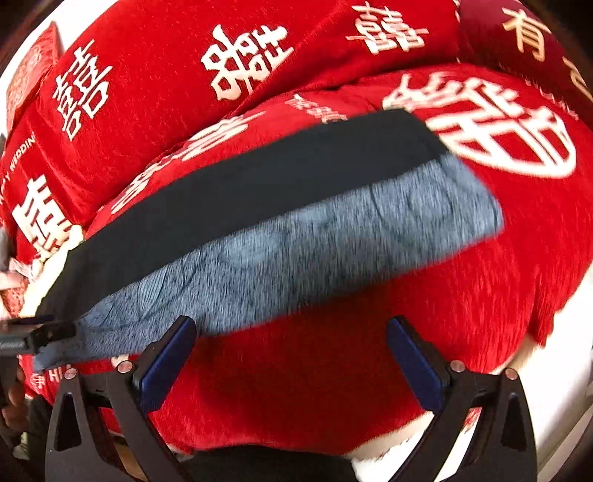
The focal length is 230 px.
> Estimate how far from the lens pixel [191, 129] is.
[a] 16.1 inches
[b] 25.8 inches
[a]
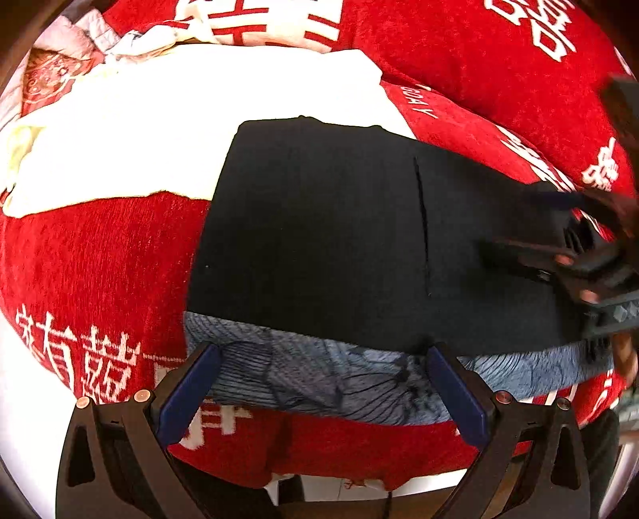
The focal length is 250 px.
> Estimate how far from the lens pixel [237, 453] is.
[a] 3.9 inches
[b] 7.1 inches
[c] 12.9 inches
[a]
